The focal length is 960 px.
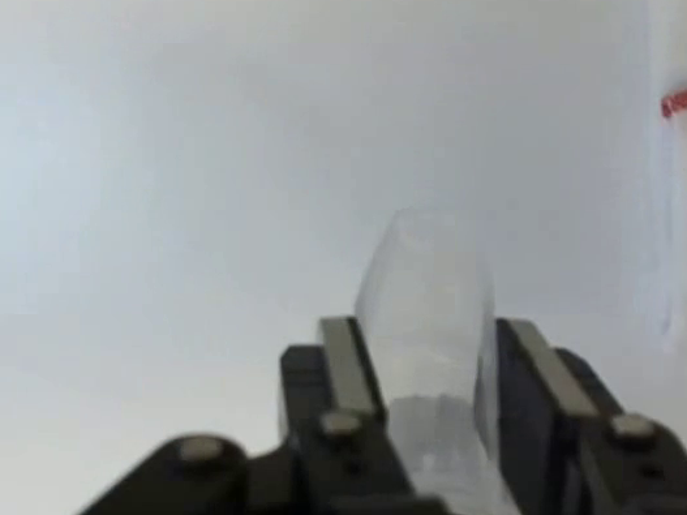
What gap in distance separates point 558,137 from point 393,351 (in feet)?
0.67

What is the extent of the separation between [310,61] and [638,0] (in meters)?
0.12

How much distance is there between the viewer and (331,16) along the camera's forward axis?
14.49 inches

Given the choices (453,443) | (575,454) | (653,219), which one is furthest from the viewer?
(653,219)

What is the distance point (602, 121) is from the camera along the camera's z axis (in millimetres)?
351

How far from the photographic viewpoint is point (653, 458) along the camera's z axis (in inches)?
4.99

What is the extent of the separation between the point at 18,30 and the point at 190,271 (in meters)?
0.13

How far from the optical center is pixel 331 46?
0.37 meters

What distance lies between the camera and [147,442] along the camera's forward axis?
38.4cm

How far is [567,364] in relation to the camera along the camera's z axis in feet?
0.50

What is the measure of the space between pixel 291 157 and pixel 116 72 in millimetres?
82

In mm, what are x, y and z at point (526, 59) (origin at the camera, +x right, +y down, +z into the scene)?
(65, -71, 355)

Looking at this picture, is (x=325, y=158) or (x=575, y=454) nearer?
(x=575, y=454)

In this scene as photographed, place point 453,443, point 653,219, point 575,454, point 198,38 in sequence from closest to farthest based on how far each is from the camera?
point 575,454 → point 453,443 → point 653,219 → point 198,38

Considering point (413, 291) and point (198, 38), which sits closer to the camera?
point (413, 291)

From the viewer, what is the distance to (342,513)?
0.341ft

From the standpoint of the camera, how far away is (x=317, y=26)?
1.211 ft

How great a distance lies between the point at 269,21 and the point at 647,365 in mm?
189

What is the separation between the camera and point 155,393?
38.3 centimetres

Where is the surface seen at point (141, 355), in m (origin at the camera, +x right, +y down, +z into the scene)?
(-0.083, 0.040, 0.384)

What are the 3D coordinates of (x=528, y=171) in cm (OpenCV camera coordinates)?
(6.6, -3.1, 35.5)

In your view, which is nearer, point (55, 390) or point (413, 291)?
point (413, 291)

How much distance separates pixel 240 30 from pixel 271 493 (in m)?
0.28
